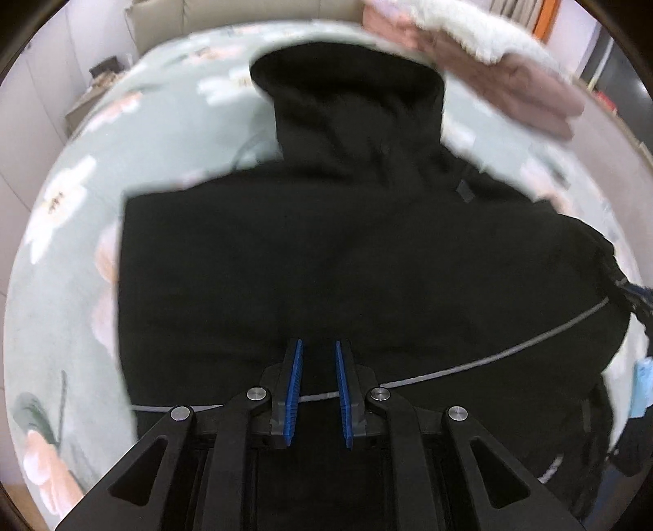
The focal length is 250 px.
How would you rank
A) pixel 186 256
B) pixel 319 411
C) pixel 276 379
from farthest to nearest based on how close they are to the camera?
pixel 186 256 → pixel 319 411 → pixel 276 379

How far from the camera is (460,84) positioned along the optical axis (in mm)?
503

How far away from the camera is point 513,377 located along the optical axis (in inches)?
5.76

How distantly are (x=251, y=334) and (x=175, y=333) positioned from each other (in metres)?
0.050

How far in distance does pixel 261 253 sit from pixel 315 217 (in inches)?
1.86

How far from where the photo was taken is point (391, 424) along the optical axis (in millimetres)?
62

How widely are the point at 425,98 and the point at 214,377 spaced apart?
1.230ft

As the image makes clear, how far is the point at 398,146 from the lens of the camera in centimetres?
22.4

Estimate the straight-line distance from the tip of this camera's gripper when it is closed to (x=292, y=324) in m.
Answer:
0.031

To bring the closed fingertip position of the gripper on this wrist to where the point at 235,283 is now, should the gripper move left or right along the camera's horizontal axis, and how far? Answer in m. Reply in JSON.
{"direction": "left", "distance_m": 0.056}

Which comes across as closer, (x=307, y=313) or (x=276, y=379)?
(x=276, y=379)

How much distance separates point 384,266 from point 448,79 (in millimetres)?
741

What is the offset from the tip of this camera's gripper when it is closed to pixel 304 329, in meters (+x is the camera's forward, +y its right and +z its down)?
(0.024, -0.011, -0.004)

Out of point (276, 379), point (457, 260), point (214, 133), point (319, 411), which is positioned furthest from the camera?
point (214, 133)

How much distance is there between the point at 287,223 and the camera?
177mm

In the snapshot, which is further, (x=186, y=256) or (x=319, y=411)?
(x=186, y=256)

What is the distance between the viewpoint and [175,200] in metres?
0.169

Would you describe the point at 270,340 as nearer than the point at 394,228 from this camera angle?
Yes

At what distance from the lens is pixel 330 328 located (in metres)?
0.157

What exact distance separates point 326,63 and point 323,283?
299 millimetres

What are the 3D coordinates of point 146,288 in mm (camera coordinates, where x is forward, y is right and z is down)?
(143, -121, 6)

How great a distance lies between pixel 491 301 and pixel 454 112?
0.418 metres

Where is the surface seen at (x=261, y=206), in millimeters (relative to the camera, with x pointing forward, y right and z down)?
(177, -45, -53)

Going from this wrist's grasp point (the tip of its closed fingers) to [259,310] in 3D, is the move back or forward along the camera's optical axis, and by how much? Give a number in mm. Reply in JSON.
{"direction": "forward", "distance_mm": 24}

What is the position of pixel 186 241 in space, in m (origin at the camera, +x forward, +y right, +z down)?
(0.158, -0.096, -0.026)

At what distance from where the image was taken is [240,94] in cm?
31.2

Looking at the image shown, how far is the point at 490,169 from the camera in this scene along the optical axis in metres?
0.292
